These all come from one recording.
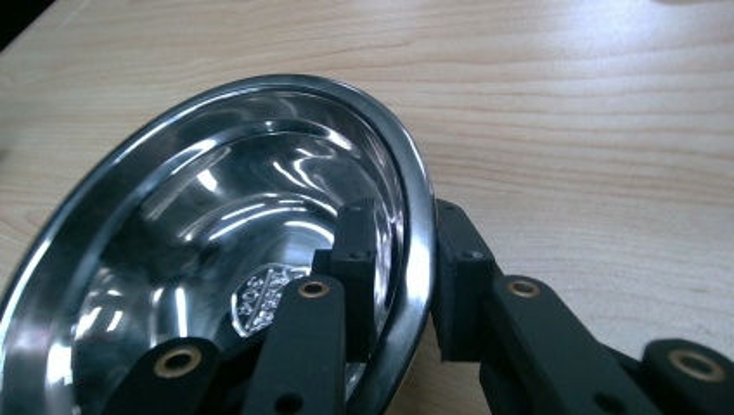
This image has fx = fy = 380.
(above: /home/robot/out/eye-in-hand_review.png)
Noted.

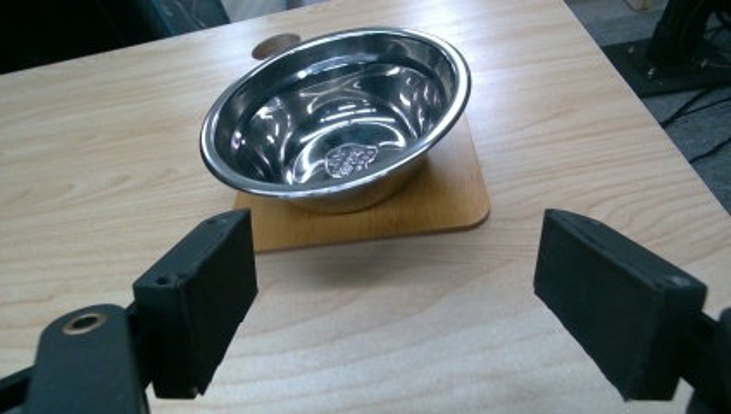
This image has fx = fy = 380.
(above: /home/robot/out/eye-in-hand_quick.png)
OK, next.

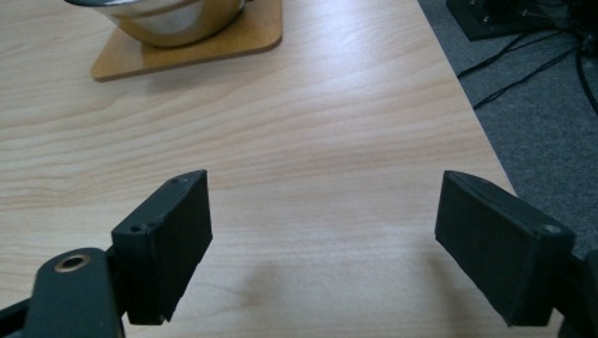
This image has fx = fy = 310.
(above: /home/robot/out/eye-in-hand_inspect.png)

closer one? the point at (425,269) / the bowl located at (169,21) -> The point at (425,269).
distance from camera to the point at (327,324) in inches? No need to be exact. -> 4 inches.
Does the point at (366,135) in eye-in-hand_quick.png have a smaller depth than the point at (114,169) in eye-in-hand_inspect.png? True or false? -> False.
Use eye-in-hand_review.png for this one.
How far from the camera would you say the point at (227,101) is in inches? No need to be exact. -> 5 inches.
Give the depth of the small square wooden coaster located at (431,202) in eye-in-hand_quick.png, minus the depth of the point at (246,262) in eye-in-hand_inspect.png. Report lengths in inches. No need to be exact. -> 3 inches.
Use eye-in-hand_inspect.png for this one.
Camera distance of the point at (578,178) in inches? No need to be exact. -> 32 inches.
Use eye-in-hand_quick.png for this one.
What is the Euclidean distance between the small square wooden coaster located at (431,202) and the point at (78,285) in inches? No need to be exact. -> 8 inches.
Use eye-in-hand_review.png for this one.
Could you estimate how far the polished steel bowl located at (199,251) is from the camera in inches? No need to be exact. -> 6 inches.
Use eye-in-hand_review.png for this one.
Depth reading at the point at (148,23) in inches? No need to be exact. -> 13 inches.
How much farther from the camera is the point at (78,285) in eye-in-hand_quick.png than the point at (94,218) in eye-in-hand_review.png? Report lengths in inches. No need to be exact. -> 3 inches.
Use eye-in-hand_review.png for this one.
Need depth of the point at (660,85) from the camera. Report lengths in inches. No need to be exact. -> 5 inches.
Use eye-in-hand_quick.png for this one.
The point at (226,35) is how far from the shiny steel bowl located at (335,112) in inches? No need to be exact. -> 10 inches.
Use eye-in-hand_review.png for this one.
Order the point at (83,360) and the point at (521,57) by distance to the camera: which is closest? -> The point at (83,360).
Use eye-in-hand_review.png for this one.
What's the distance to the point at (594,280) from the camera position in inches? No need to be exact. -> 4 inches.
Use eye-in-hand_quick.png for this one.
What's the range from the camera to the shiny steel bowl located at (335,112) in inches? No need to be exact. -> 9 inches.
